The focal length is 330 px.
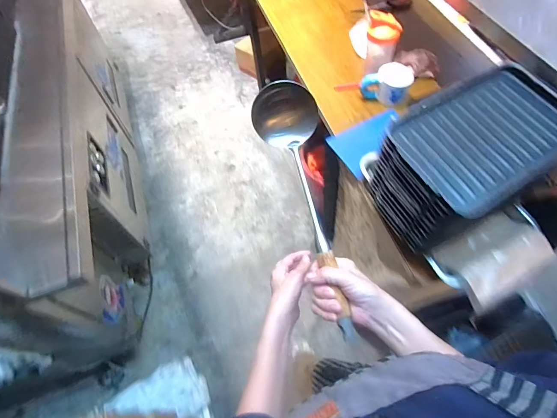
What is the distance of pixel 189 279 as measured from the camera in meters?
1.43

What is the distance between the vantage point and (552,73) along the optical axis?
20.83 inches

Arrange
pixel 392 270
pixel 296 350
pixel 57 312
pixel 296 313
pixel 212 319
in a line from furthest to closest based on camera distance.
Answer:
pixel 212 319 > pixel 296 350 > pixel 57 312 > pixel 392 270 > pixel 296 313

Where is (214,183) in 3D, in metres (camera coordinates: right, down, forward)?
(-0.300, -0.120, 1.625)

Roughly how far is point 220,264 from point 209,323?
24.3cm

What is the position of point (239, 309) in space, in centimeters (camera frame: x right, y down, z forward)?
(-15.0, 40.0, 133.3)

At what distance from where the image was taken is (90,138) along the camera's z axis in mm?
1068

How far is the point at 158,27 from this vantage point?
6.948 feet

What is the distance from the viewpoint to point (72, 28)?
1.20 meters

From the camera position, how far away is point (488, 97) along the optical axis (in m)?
0.56

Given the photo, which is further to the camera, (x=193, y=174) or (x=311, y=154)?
(x=193, y=174)

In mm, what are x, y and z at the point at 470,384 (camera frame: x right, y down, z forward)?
(151, 138, 244)

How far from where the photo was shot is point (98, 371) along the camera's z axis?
1225 millimetres

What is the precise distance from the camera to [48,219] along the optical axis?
0.85 meters

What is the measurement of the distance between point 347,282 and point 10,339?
32.87 inches

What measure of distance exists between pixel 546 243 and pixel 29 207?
113.0 cm

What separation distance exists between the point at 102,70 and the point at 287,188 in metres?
0.90

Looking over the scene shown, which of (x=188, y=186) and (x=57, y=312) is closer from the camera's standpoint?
(x=57, y=312)

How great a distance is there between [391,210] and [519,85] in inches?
12.59

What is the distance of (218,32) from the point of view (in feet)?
6.49

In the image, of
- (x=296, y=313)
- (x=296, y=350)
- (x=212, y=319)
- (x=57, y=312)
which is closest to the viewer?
(x=296, y=313)

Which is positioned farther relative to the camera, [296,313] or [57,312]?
[57,312]

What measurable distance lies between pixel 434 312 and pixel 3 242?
1.15m
